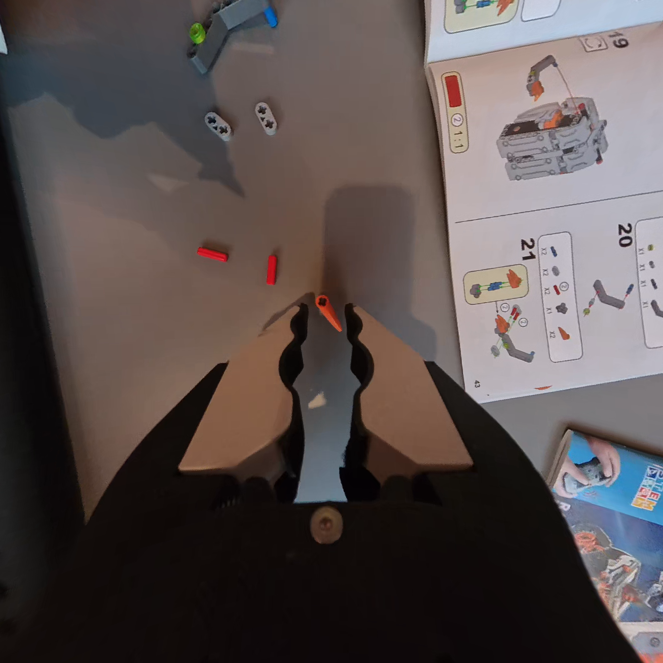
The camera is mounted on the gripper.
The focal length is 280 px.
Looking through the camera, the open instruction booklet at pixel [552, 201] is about 14.9 centimetres away.
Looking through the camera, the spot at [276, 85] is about 15.0 centimetres away.
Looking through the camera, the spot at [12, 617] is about 14.8 centimetres away.
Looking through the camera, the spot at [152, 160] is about 15.3 centimetres away.
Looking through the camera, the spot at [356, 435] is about 7.3 centimetres away.
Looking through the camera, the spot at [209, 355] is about 16.0 centimetres away.
